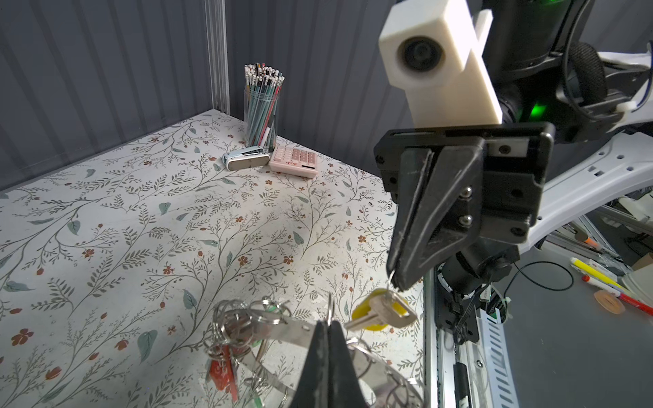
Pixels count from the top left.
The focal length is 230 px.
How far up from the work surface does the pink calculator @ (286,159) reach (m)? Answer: 0.030 m.
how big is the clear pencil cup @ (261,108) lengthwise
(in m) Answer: 0.124 m.
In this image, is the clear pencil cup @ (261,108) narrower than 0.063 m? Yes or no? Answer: No.
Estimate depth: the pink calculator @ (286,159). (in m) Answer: 0.583 m.
